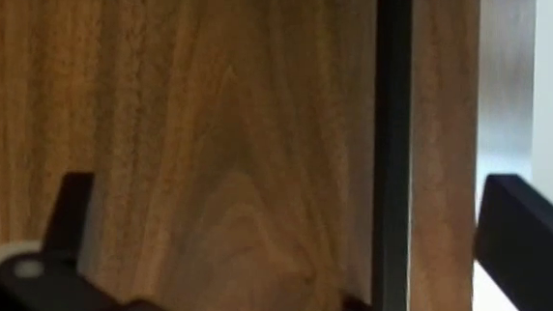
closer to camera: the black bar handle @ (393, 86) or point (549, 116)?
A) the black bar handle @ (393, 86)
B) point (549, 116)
A
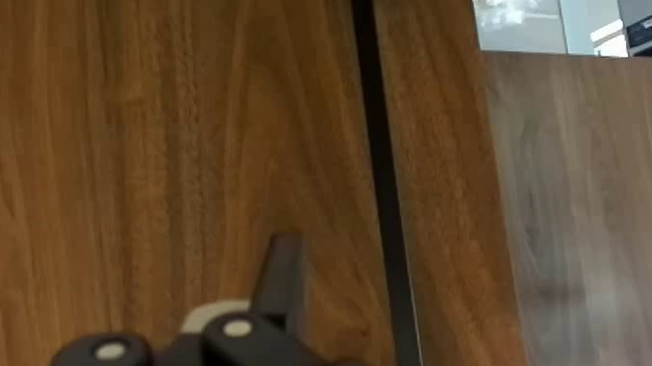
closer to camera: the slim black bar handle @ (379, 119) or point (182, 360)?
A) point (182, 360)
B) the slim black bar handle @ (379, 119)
A
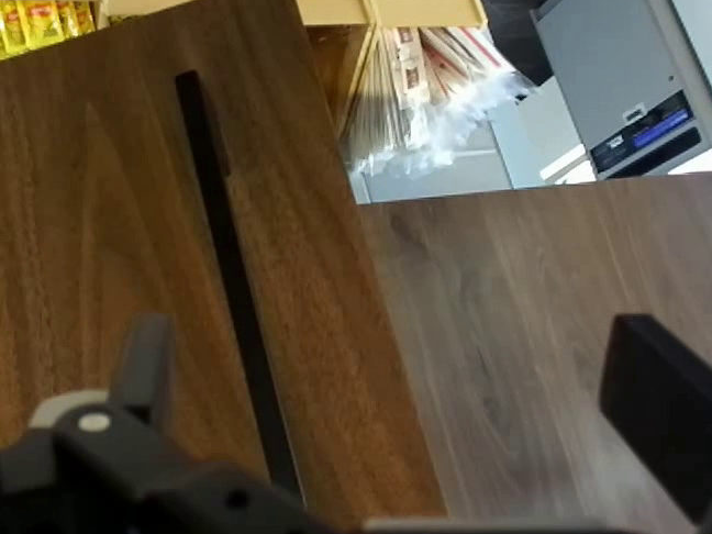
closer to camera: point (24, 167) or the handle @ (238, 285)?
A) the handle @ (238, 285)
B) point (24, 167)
A
